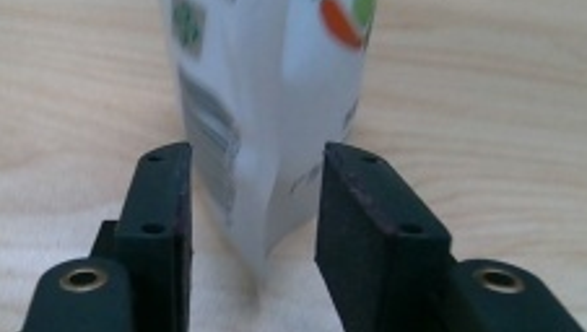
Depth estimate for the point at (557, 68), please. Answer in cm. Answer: Approximately 21.2 centimetres.
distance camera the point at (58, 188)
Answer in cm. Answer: It's about 15.9 centimetres away.
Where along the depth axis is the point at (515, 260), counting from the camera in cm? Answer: Estimated at 15.8 centimetres.
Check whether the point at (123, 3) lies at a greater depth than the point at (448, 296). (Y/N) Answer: Y
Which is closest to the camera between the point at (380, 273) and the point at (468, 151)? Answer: The point at (380, 273) is closer.
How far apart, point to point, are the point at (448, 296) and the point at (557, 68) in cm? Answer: Around 16.4 centimetres.
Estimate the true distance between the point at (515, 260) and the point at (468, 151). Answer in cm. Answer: I get 3.8 centimetres.
